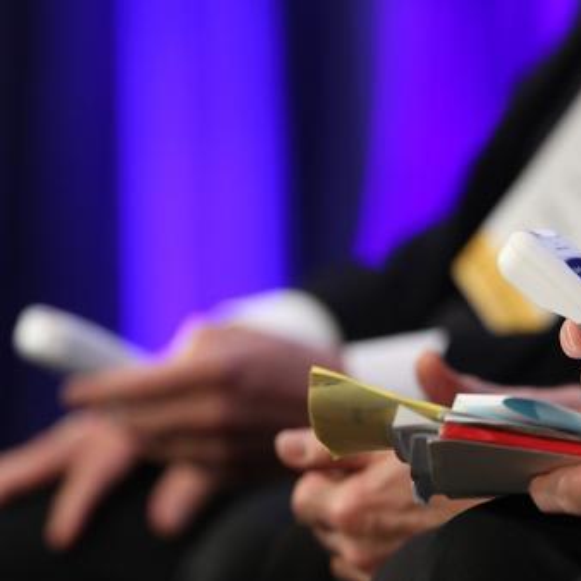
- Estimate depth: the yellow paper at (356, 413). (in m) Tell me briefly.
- In this image, the depth of the yellow paper at (356, 413) is roughly 1.31 meters.
